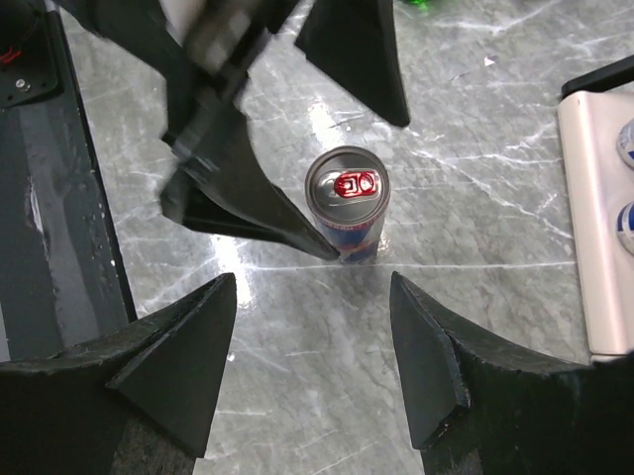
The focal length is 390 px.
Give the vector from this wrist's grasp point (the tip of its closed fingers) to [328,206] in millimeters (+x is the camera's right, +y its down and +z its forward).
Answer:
(8, -36, 84)

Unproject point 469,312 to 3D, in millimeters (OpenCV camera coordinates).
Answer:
(126, 67, 337)

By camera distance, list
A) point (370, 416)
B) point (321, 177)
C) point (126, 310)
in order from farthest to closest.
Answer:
point (126, 310) > point (370, 416) > point (321, 177)

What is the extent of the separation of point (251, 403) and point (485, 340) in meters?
0.296

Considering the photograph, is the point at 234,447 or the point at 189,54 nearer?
the point at 189,54

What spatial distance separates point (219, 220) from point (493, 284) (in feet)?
0.852

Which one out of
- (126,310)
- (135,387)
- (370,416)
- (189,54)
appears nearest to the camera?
(135,387)

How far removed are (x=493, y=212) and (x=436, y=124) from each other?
0.337 feet

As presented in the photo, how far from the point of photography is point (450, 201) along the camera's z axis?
1.190ft

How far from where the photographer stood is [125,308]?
36.5cm

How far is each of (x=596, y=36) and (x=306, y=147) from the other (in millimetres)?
316

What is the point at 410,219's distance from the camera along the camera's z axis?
0.362m

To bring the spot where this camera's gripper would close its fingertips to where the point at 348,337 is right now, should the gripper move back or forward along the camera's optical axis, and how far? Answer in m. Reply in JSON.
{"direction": "forward", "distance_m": 0.192}

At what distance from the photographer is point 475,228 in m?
0.355

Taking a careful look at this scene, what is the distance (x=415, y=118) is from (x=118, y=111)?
1.039 ft

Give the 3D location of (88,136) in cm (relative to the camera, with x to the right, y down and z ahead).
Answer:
(-25.4, -10.7, 41.5)

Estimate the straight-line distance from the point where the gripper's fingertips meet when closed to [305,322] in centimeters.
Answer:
20.7

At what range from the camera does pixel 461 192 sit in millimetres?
364

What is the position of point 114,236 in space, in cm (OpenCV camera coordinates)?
(-20.8, 0.0, 38.4)

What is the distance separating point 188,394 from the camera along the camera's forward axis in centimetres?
10.0

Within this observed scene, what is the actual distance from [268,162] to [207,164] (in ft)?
0.968

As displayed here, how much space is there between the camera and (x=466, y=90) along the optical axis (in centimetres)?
38.9

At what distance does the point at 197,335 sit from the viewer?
10.6 centimetres

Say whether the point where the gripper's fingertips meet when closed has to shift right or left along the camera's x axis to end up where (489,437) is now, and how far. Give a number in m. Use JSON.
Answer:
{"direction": "right", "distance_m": 0.032}

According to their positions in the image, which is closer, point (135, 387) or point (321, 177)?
point (135, 387)

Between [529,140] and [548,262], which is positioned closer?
[548,262]

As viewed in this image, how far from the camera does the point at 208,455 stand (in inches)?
12.90
